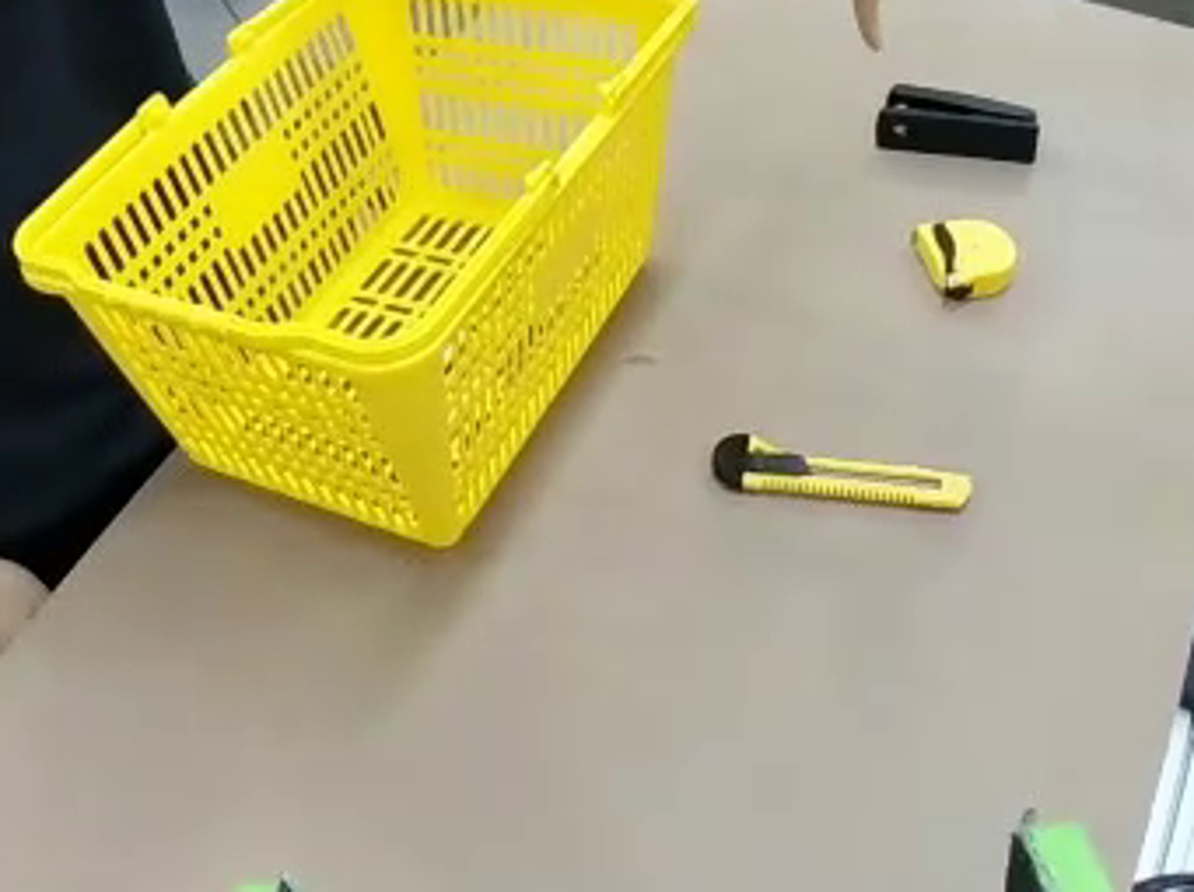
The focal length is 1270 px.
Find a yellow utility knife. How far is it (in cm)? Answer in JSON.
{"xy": [838, 480], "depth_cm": 68.7}
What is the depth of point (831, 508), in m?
0.687
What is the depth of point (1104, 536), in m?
0.656
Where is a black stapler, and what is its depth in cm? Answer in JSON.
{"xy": [957, 124], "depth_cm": 86.9}
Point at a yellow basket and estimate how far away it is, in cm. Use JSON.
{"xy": [365, 218], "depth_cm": 85.2}
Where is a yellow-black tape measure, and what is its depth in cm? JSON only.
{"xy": [971, 253], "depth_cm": 78.1}
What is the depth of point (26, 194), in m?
0.717
